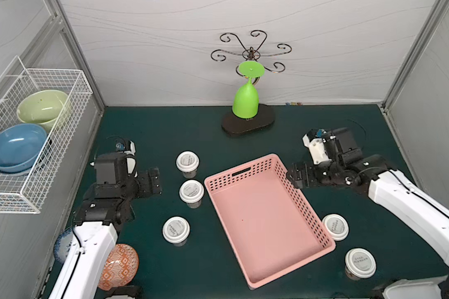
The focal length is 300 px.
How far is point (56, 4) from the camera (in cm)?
91.4
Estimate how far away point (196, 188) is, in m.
0.919
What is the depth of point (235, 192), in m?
0.986
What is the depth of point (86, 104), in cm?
79.9
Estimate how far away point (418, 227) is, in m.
0.501
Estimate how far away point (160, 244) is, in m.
0.829
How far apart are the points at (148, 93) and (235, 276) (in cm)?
77.0
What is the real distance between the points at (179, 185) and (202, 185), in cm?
6.8
